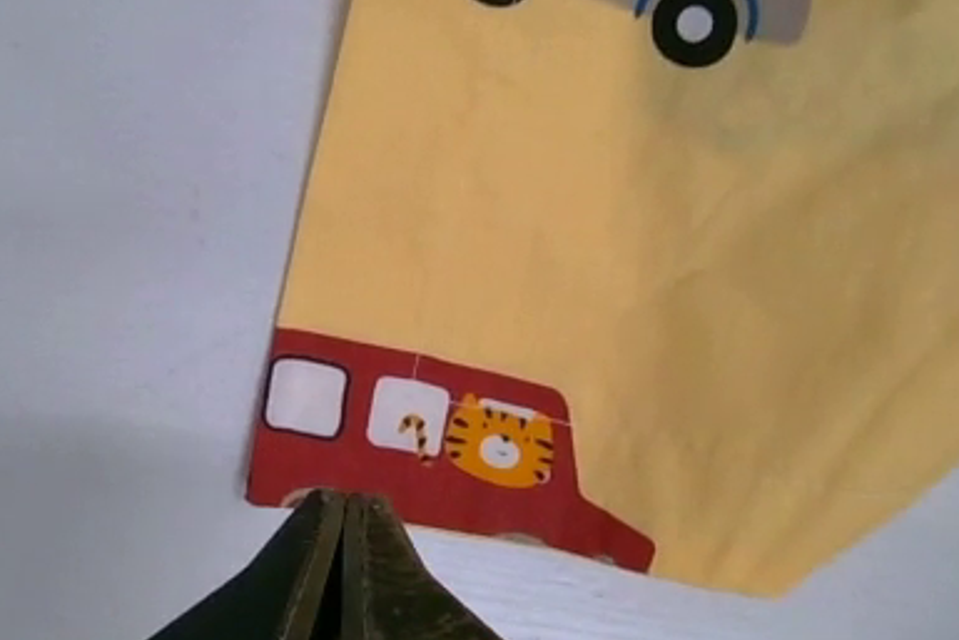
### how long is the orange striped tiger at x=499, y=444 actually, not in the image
about 2.6 cm

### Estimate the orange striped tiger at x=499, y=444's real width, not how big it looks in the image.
about 1.8 cm

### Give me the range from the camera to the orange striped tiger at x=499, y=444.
about 22.3 cm

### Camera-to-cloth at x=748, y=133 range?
about 21.3 cm

